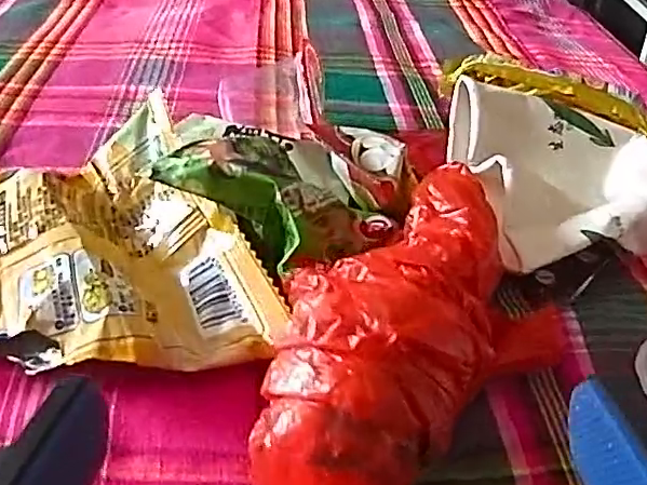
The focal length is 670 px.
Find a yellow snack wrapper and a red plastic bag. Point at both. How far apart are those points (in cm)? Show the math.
Yellow snack wrapper: at (95, 265), depth ≈ 19.0 cm
Red plastic bag: at (395, 337), depth ≈ 13.7 cm
Gap across the image ≈ 8.5 cm
Depth gap = 19.0 - 13.7 = 5.3 cm
Total distance = sqrt(gap across the image^2 + depth gap^2) = sqrt(8.5^2 + 5.3^2) = 10.0 cm
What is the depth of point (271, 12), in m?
0.44
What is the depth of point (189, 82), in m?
0.33
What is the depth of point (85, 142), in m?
0.28
